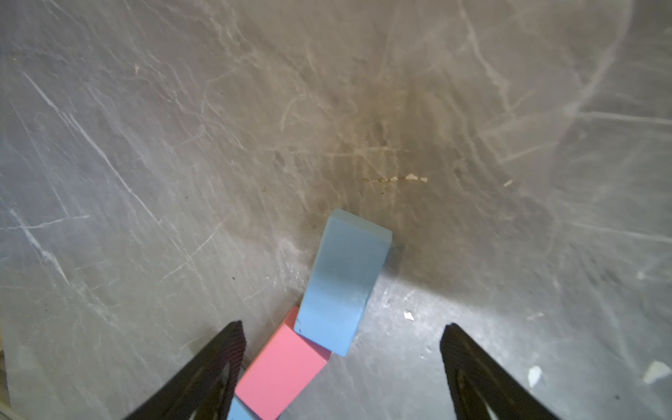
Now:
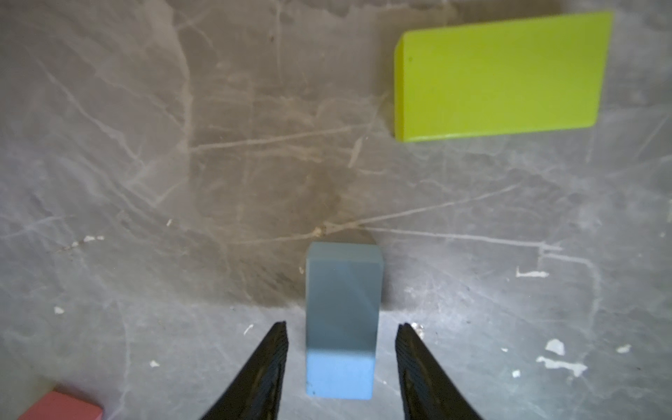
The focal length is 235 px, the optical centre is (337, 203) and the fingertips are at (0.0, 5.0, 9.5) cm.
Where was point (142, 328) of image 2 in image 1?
[416, 278]
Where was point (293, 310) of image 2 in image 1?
[604, 315]
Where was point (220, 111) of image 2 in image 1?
[640, 80]
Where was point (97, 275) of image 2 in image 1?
[399, 214]
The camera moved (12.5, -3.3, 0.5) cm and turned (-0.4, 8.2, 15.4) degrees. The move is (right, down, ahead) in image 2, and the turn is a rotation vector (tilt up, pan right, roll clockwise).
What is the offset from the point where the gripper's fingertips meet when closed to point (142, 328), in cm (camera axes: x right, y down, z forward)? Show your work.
In image 1: (416, 278)
Lens distortion: small
Without the rotation = (416, 278) rotated by (0.4, -8.2, -15.4) degrees = (396, 255)
Shift in x = 396 - 142 = 254 px
Pixels from centre = 396 - 337 = 59 px
Depth = (focal length * move right - pixels from centre * move ahead) / shift = (235 * 12.5 - 59 * 0.5) / 254 = (2937.5 - 29.5) / 254 = 2908 / 254 = 11.4 cm
Right of the camera ≈ -9.5 cm
Down from the camera ≈ 5.7 cm
From the fingertips = (right, down, depth) - fingertips = (-9.5, 5.7, 11.4) - (0.0, 5.0, 9.5) = (-9.5, 0.7, 1.9) cm
Between the fingers? no
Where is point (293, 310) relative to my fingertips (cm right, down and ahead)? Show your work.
In image 1: (604, 315)
Lens distortion: small
Without the rotation = (604, 315) rotated by (0.4, -8.2, -15.4) degrees = (553, 237)
Shift in x = 553 - 293 = 260 px
Pixels from centre = 553 - 337 = 216 px
Depth = (focal length * move right - pixels from centre * move ahead) / shift = (235 * 12.5 - 216 * 0.5) / 260 = (2937.5 - 108) / 260 = 2829.5 / 260 = 10.9 cm
Right of the camera ≈ -2.1 cm
Down from the camera ≈ 4.6 cm
From the fingertips = (right, down, depth) - fingertips = (-2.1, 4.6, 10.9) - (0.0, 5.0, 9.5) = (-2.1, -0.4, 1.4) cm
Between the fingers? maybe
